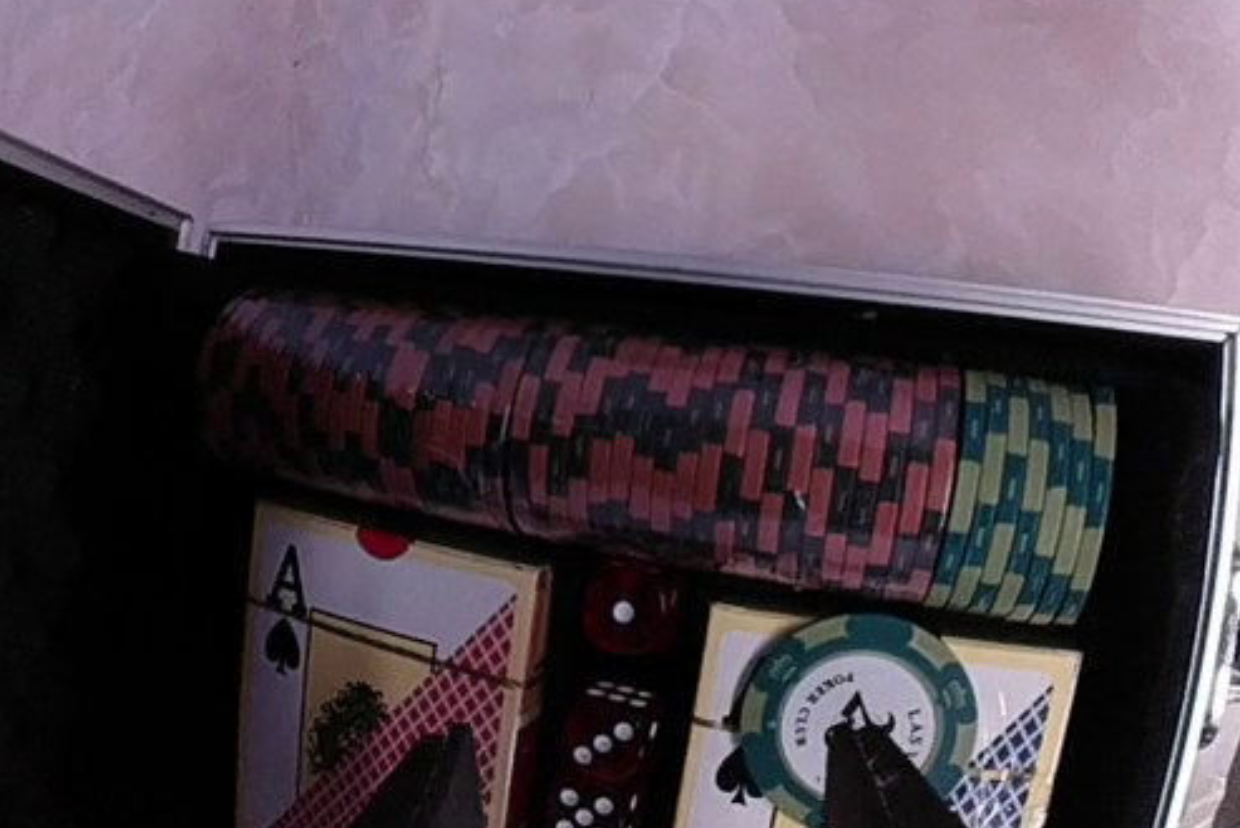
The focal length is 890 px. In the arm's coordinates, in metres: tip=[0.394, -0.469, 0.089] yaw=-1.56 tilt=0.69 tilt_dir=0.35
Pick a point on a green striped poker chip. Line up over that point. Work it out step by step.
Green striped poker chip: pixel (879, 670)
Where the gripper would land: (732, 680)
Gap right in the image ≈ 0.025 m
Gap up in the image ≈ 0.003 m
Image right, in the arm's axes = (cos(yaw), sin(yaw)) = (cos(-1.56), sin(-1.56)) = (0.011, -1.000)
Image up, in the arm's axes = (-sin(yaw), cos(yaw)) = (1.000, 0.011)
Move = gap right × image right + gap up × image up = 0.025 × (0.011, -1.000) + 0.003 × (1.000, 0.011) = (0.003, -0.025) m
Goal = tip + move = (0.394, -0.469) + (0.003, -0.025) = (0.397, -0.494) m
Distance to move = √(0.003² + (-0.025)²) = 0.025 m
Lined up before the move (within 0.02 m)? 0.025 ≥ 0.02, so no
